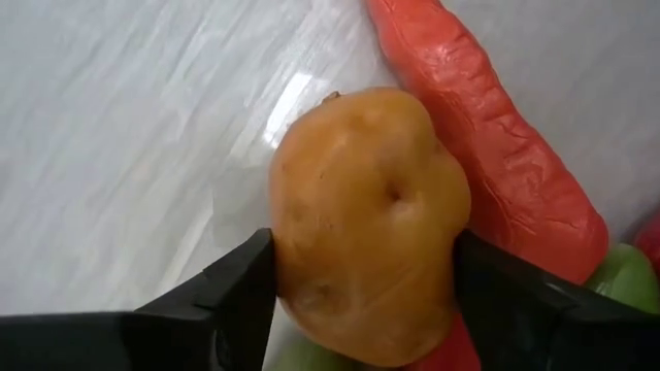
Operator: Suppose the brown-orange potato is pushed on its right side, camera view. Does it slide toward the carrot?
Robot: No.
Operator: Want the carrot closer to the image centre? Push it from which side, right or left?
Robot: Right.
